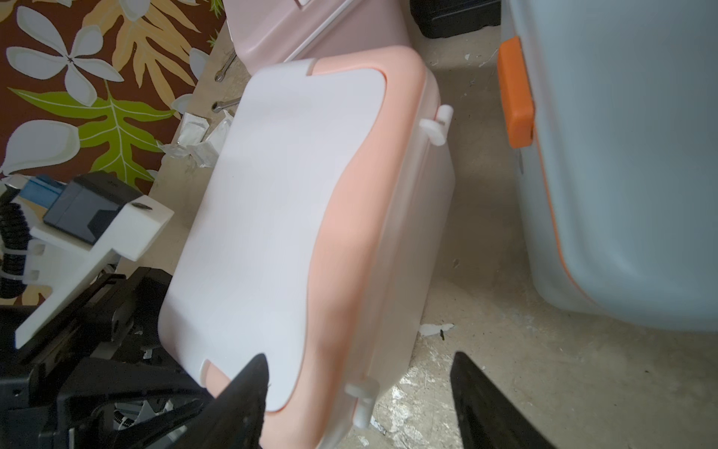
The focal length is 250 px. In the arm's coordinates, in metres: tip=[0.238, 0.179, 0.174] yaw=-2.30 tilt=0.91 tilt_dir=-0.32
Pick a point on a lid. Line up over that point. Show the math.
Lid: at (622, 61)
Going straight down, the gripper lands at: (439, 340)
Error right in the image ≈ 0.102 m
Error up in the image ≈ 0.098 m
Image right, in the arm's axes = (cos(yaw), sin(yaw)) = (cos(-2.30), sin(-2.30)) = (-0.666, -0.746)
Image up, in the arm's axes = (-sin(yaw), cos(yaw)) = (0.746, -0.666)
Move = error right * image right + error up * image up = 0.102 * (-0.666, -0.746) + 0.098 * (0.746, -0.666) = (0.005, -0.141) m
Target = tip + move = (0.238, 0.179) + (0.005, -0.141) = (0.243, 0.038) m
Distance to move = sqrt(0.005^2 + (-0.141)^2) = 0.141 m
Lined up before moving (within 0.02 m)? 0.141 >= 0.02, so no
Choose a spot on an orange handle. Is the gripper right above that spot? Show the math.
Orange handle: at (517, 101)
Going straight down, the gripper lands at: (439, 340)
Error right in the image ≈ 0.073 m
Error up in the image ≈ 0.108 m
Image right, in the arm's axes = (cos(yaw), sin(yaw)) = (cos(-2.30), sin(-2.30)) = (-0.666, -0.746)
Image up, in the arm's axes = (-sin(yaw), cos(yaw)) = (0.746, -0.666)
Move = error right * image right + error up * image up = 0.073 * (-0.666, -0.746) + 0.108 * (0.746, -0.666) = (0.032, -0.126) m
Target = tip + move = (0.238, 0.179) + (0.032, -0.126) = (0.270, 0.053) m
Distance to move = sqrt(0.032^2 + (-0.126)^2) = 0.130 m
Lined up (within 0.02 m)? 0.130 >= 0.02, so no
